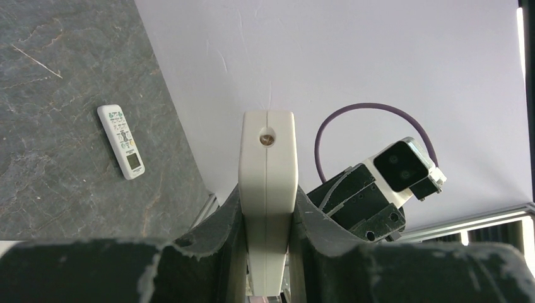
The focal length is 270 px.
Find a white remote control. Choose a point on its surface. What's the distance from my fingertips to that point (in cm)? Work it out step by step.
Where the fingertips would meet: at (268, 186), depth: about 14.9 cm
White remote control: at (110, 112), depth: about 45.7 cm
Forward = object depth - fingertip depth = 45.7 - 14.9 = 30.8 cm
Right of the fingertips: about -27.0 cm
Down from the fingertips: about -8.7 cm
Total distance = sqrt(forward^2 + right^2 + down^2) = sqrt(30.8^2 + (-27.0)^2 + (-8.7)^2) = 41.9 cm
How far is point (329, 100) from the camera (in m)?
0.770
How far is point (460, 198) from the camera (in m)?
0.820
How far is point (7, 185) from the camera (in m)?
0.295
